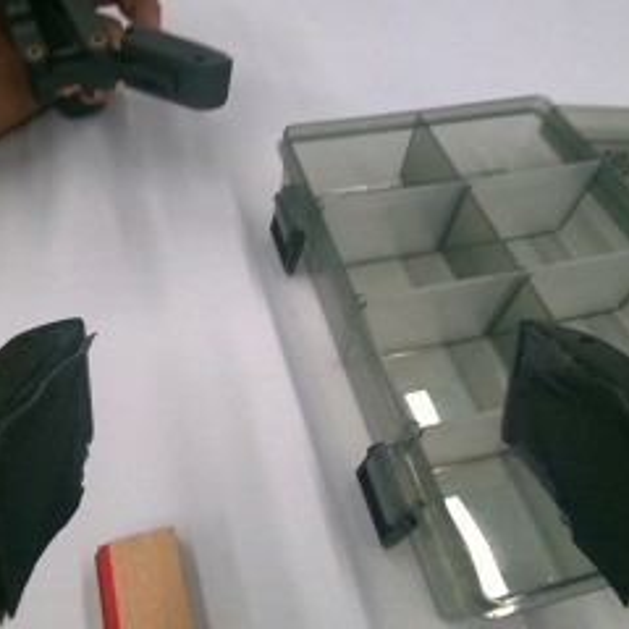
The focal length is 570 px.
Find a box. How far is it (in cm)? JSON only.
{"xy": [496, 302], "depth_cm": 21.5}
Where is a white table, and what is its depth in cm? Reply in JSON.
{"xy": [129, 237], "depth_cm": 26.6}
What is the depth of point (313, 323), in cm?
24.0
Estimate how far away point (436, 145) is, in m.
0.245
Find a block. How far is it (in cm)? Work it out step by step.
Position in the image: (142, 580)
Edges: (101, 587), (184, 577)
Size in pixels = √((184 − 101)² + (587 − 577)²) = 84 px
Physical size ≈ 2.4 cm
Distance = focal length × physical size ÷ size in pixels = 570 × 2.4 ÷ 84 = 16.3 cm
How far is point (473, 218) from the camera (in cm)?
22.9
